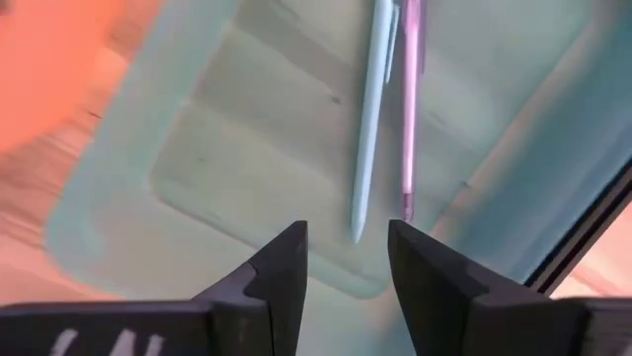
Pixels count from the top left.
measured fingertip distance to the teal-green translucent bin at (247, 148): 0.096 m
